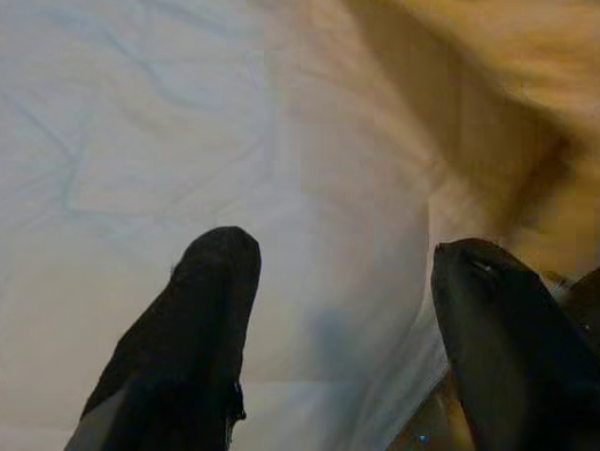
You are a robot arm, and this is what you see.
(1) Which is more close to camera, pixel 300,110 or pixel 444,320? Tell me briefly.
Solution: Pixel 444,320, by the look of it.
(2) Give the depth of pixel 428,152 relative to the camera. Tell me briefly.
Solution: About 284 millimeters from the camera.
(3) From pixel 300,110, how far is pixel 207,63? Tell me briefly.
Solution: Approximately 74 millimeters.
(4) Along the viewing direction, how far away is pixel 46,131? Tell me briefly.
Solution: Around 302 millimeters.
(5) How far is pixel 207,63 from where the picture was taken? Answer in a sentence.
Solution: The depth is 307 millimeters.
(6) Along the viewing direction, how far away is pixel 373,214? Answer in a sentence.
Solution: It's roughly 271 millimeters from the lens.
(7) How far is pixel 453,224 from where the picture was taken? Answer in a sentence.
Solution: It's roughly 281 millimeters from the lens.
